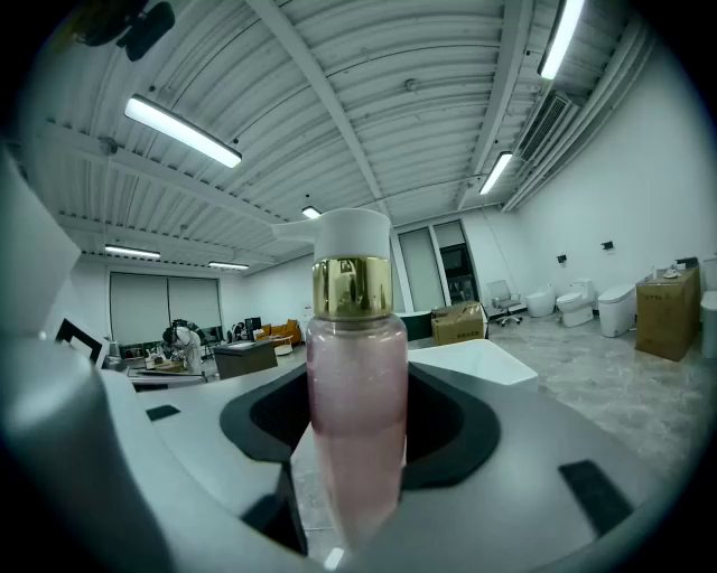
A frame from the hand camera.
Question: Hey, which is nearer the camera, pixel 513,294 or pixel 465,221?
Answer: pixel 513,294

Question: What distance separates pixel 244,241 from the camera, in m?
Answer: 3.49

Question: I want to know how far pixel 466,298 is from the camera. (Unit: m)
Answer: 3.75

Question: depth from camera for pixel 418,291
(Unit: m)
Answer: 4.03

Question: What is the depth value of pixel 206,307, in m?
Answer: 4.13

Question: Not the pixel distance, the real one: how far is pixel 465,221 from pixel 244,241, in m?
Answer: 5.36

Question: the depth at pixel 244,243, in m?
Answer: 3.61

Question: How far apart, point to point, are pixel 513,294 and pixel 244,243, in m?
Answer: 6.34

